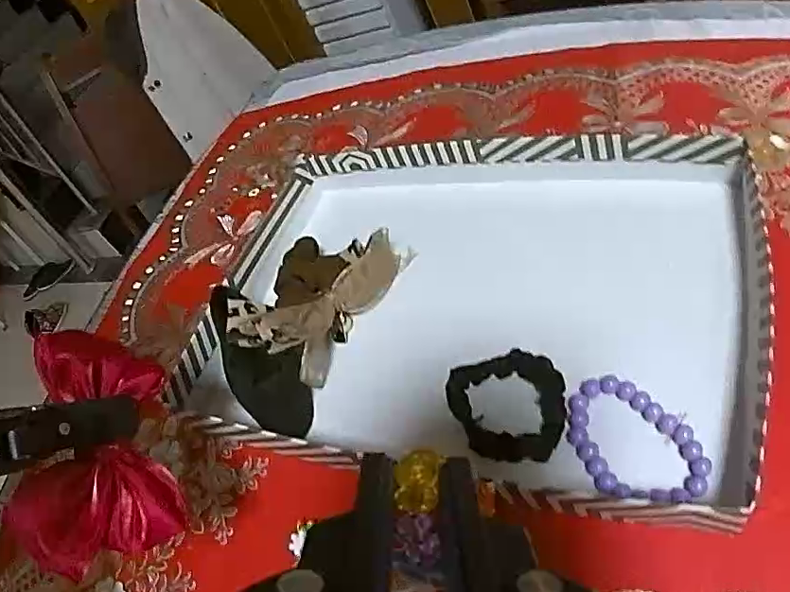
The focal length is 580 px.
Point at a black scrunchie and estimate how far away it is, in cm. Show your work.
Pixel: (503, 446)
Edge pixels: (447, 405), (563, 405)
Size in the image = 563 − 447 = 116 px
True size ≈ 5.7 cm
Distance = focal length × true size ÷ size in the image = 580 × 5.7 ÷ 116 = 28.5 cm
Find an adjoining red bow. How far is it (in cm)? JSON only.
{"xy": [114, 497], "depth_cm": 21.4}
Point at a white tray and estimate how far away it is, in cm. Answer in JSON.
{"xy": [603, 254], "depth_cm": 31.9}
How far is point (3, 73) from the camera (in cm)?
154.6
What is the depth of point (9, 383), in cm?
197.0
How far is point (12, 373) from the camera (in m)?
1.999
